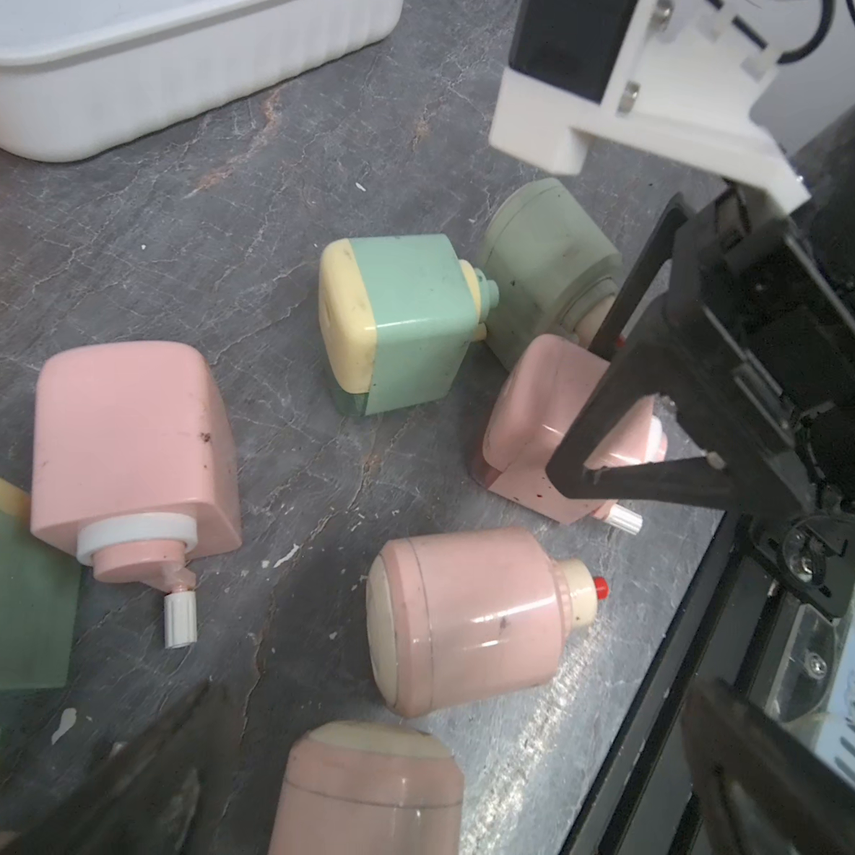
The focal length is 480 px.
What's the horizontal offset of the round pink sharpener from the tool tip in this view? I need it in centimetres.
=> left 2.4
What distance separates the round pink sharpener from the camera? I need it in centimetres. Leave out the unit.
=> 13.0
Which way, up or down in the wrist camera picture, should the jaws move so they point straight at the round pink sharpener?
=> down
